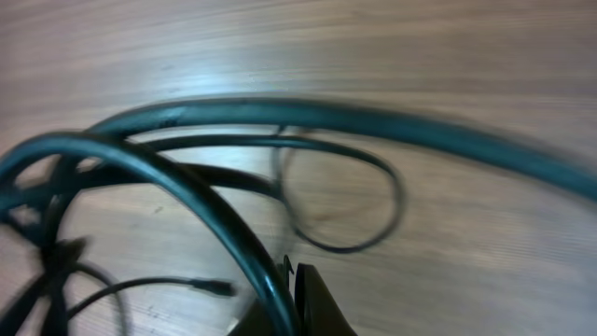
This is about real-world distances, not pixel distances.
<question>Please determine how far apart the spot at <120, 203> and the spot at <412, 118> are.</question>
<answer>37 centimeters</answer>
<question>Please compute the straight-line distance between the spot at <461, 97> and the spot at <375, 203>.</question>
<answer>12 centimeters</answer>
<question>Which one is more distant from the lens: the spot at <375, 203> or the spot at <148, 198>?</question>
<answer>The spot at <148, 198></answer>
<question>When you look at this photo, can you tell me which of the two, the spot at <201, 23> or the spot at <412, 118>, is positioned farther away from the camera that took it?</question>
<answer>The spot at <201, 23></answer>
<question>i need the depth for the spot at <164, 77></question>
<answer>37 centimeters</answer>
